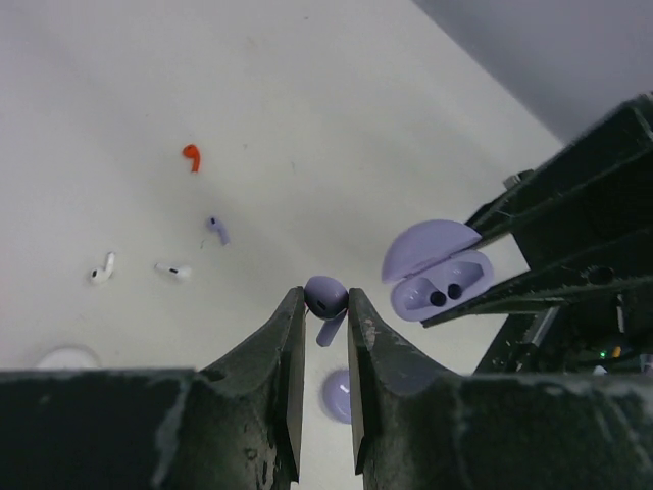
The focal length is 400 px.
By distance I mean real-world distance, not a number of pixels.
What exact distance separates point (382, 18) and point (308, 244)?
381mm

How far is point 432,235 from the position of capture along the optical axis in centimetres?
16.9

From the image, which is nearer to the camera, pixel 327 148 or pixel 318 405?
pixel 318 405

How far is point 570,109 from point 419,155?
12.45 inches

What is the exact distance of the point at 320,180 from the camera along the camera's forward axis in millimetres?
465

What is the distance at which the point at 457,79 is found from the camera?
59.3 centimetres

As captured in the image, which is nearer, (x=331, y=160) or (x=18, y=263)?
(x=18, y=263)

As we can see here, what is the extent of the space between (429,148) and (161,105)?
1.089 feet

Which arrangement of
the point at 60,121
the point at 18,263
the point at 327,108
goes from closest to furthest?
the point at 18,263 < the point at 60,121 < the point at 327,108

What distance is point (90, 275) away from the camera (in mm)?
360

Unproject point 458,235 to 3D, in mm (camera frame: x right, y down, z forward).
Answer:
(53, -4, 169)

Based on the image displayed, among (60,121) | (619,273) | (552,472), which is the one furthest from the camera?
(60,121)

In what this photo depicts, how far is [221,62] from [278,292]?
0.942ft

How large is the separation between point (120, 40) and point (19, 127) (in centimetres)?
14.7

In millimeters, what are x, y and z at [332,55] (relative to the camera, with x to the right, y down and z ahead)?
(-1, -253, 533)

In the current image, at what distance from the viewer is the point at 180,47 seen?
0.465 metres

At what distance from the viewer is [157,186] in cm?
40.4

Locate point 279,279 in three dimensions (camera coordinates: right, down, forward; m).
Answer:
(-0.055, 0.036, 0.411)

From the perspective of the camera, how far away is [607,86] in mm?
589

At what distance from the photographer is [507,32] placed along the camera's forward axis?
627mm

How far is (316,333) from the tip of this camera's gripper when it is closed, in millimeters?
265

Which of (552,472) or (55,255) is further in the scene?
(55,255)

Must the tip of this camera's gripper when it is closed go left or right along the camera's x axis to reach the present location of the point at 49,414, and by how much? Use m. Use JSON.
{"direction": "left", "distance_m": 0.021}

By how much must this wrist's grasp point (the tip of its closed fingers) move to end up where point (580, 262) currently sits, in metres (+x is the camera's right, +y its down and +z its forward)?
(0.108, -0.011, 0.019)

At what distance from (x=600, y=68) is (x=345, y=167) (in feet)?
1.396

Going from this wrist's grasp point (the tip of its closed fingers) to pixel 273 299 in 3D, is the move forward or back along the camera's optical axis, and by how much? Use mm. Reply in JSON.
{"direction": "forward", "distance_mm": 254}

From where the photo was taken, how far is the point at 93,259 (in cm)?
36.4
